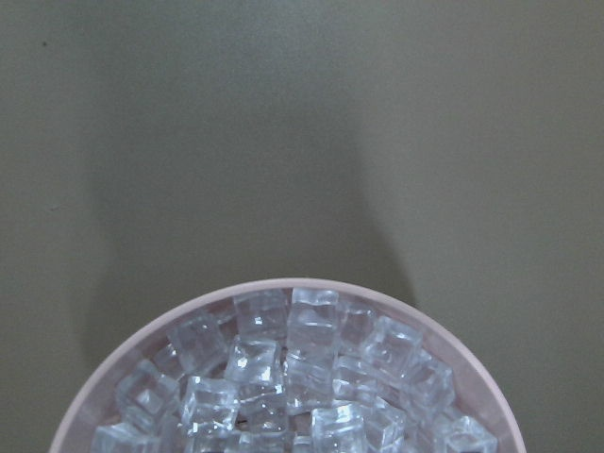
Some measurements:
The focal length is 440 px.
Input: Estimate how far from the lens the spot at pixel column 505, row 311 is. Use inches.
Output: Seen from the camera, the spot at pixel column 505, row 311 lies at a depth of 11.0 in.
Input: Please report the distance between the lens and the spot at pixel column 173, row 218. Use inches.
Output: In camera coordinates, the spot at pixel column 173, row 218 has a depth of 10.4 in.
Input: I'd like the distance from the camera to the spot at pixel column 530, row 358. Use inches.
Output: The camera sees the spot at pixel column 530, row 358 at a depth of 11.1 in.
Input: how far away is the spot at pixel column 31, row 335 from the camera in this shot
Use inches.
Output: The camera is separated from the spot at pixel column 31, row 335 by 10.3 in.
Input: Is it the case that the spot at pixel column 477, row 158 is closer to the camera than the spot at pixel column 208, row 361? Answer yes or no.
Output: no
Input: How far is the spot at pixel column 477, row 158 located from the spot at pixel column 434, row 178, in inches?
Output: In the real scene, the spot at pixel column 477, row 158 and the spot at pixel column 434, row 178 are separated by 1.2 in, point to point.
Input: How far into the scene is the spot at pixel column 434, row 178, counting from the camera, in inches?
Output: The spot at pixel column 434, row 178 sits 10.7 in from the camera.
